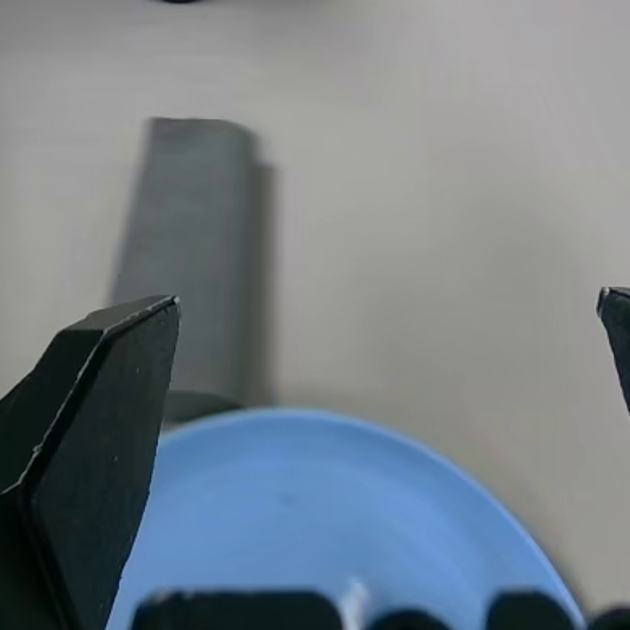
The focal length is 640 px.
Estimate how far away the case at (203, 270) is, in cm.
27.3
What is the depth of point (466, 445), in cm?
24.3
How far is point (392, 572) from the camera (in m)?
0.207
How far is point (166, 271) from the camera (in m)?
0.263
